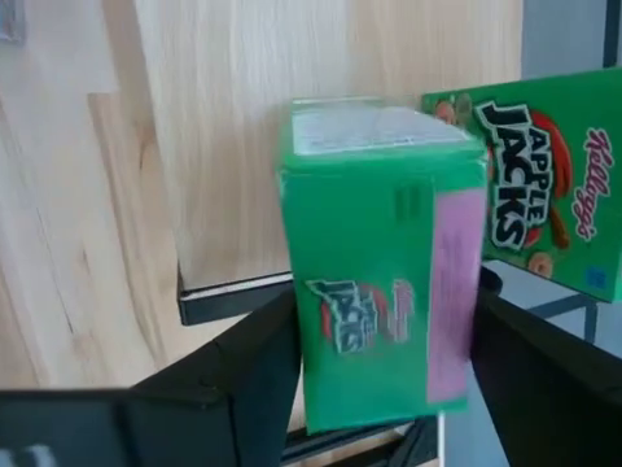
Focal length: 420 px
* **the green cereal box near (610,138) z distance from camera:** 125 mm.
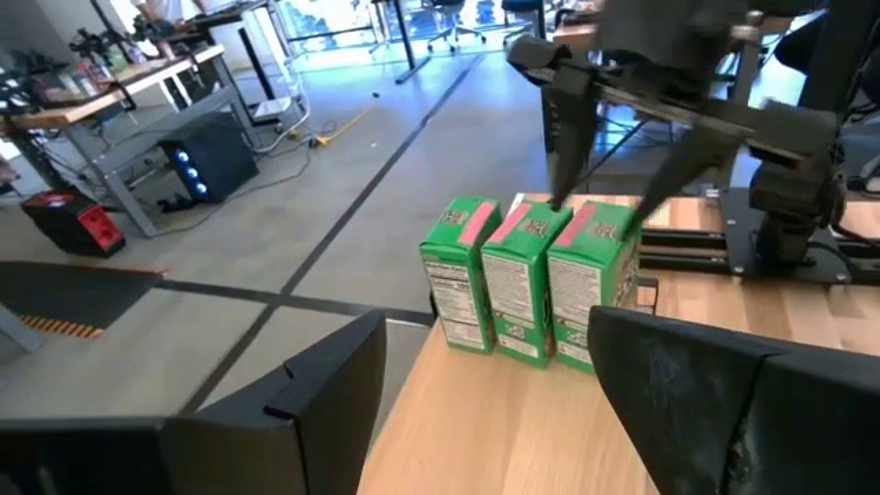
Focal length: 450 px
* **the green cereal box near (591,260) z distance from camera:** 292 mm.
